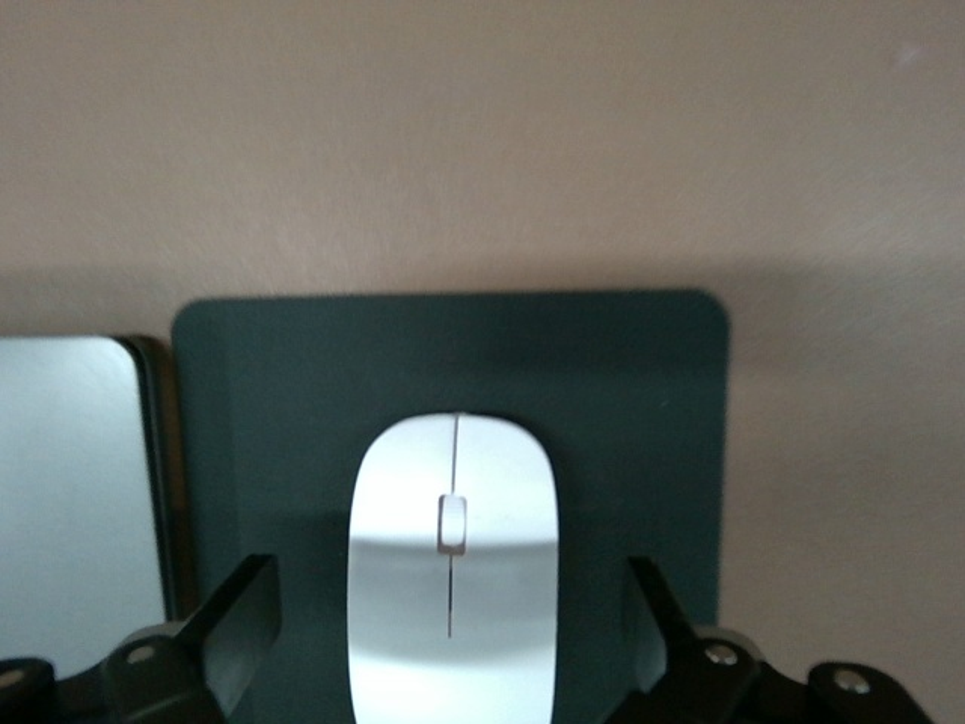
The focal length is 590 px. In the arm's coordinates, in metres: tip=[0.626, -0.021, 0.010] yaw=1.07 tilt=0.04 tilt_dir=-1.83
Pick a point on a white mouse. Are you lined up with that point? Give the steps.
White mouse: at (454, 528)
Going straight down, the gripper lands at: (450, 589)
Offset right in the image ~ 0.002 m
Offset up in the image ~ 0.019 m
Image right, in the arm's axes = (cos(yaw), sin(yaw)) = (cos(1.07), sin(1.07)) = (0.480, 0.877)
Image up, in the arm's axes = (-sin(yaw), cos(yaw)) = (-0.877, 0.480)
Move = offset right * image right + offset up * image up = 0.002 * (0.480, 0.877) + 0.019 * (-0.877, 0.480) = (-0.016, 0.011) m
Goal = tip + move = (0.626, -0.021) + (-0.016, 0.011) = (0.610, -0.010) m
Distance to move = sqrt((-0.016)**2 + 0.011**2) = 0.019 m
Lined up (within 0.02 m)? 0.019 < 0.02, so yes
